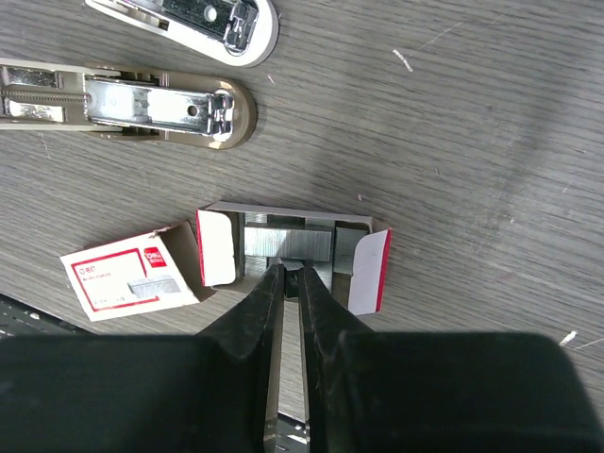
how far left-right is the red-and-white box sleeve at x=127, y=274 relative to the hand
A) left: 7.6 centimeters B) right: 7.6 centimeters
A)
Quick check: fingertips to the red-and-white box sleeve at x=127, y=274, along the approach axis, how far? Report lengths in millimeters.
12 millimeters
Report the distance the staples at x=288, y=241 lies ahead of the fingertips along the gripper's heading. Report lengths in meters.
0.010 meters
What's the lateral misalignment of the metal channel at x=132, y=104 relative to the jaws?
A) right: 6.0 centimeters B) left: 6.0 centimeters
B)
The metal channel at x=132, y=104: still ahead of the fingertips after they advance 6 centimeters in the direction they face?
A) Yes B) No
B)
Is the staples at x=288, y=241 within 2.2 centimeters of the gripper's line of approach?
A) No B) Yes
B)
